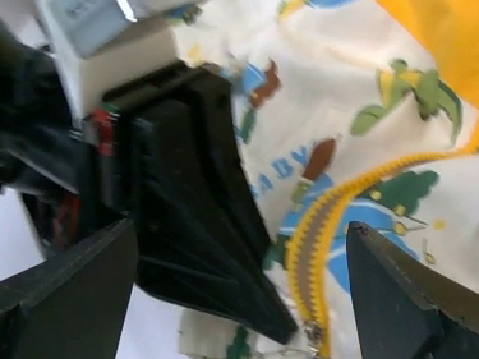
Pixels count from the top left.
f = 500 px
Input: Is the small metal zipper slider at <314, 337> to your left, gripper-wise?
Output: No.
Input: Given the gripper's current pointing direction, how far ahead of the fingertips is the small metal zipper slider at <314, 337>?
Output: About 0.5 cm.
